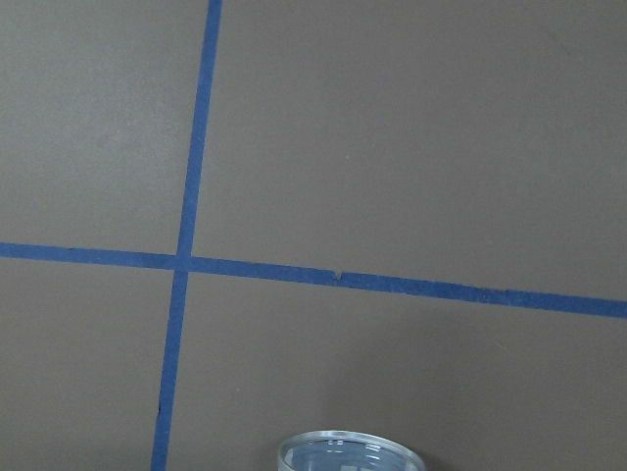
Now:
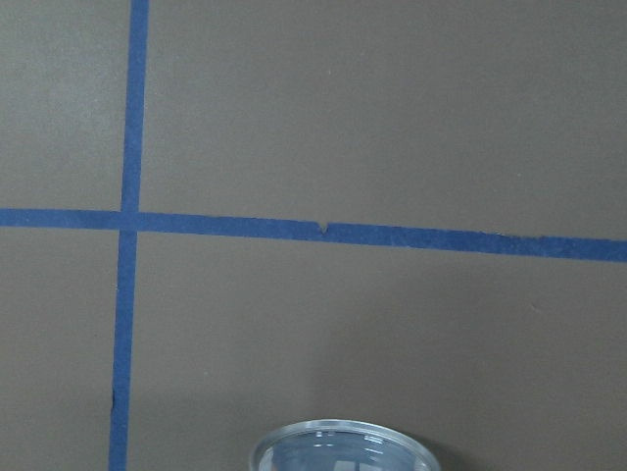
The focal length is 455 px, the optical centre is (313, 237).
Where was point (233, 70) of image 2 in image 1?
[273, 150]
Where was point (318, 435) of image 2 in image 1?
[329, 443]
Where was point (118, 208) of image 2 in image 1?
[174, 252]
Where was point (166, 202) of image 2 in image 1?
[213, 250]
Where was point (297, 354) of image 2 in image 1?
[313, 376]
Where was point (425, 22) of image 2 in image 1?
[421, 123]
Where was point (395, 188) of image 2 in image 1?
[395, 247]
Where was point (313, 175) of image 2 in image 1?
[332, 234]
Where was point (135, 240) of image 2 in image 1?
[186, 279]
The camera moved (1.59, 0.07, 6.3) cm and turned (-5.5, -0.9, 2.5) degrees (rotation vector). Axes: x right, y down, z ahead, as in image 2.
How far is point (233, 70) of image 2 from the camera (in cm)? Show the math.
Match in image 1: (273, 150)
Lens distortion: small
Corrected for the turn = (273, 150) rotated by (5.5, 0.9, -2.5) degrees = (275, 106)
Disparity in x = 275 − 233 = 42 px
Pixels from centre = 275 − 313 = -38 px
Depth = (focal length × move right − pixels from centre × move ahead) ÷ disparity = (455 × 1.59 − (-38) × 6.3) ÷ 42 = (723.45 − (-239.4)) ÷ 42 = 962.85 ÷ 42 = 22.9 cm
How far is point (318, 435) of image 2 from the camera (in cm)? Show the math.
Match in image 1: (329, 443)
Lens distortion: small
Corrected for the turn = (329, 443) rotated by (5.5, 0.9, -2.5) degrees = (343, 392)
Disparity in y = 392 − 435 = -43 px
Pixels from centre = 392 − 237 = 155 px
Depth = (focal length × move down − pixels from centre × move ahead) ÷ disparity = (455 × 0.07 − 155 × 6.3) ÷ (-43) = (31.85 − 976.5) ÷ (-43) = -944.65 ÷ (-43) = 22.0 cm
